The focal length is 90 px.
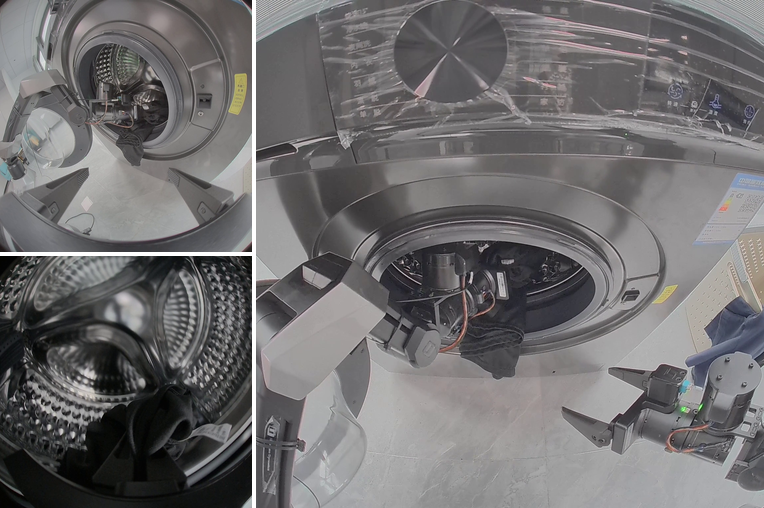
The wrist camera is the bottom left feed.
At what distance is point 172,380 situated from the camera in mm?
270

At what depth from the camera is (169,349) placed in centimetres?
20.7

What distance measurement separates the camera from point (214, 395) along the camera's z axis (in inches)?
7.00

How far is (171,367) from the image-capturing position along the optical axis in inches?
9.74

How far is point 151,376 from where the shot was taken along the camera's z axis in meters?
0.24

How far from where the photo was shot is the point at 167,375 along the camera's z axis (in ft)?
0.83

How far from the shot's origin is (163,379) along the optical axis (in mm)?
260
